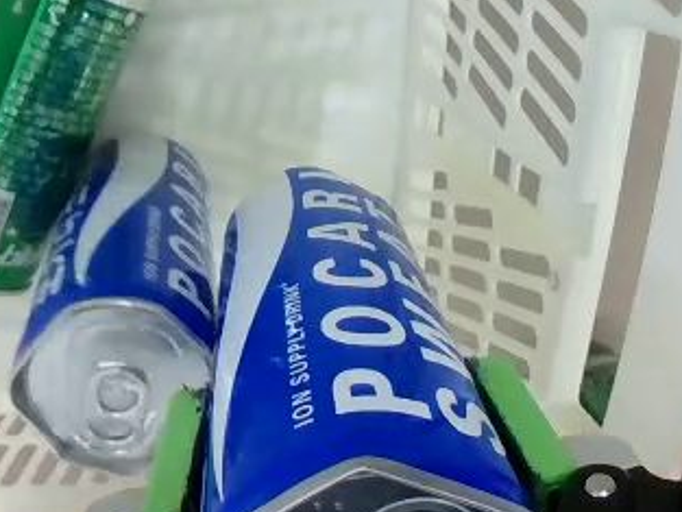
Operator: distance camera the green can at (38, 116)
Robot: About 23.3 cm from the camera.
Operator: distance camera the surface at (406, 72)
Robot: About 30.6 cm from the camera.
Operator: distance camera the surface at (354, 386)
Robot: About 11.2 cm from the camera.
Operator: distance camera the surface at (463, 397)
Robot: About 11.6 cm from the camera.
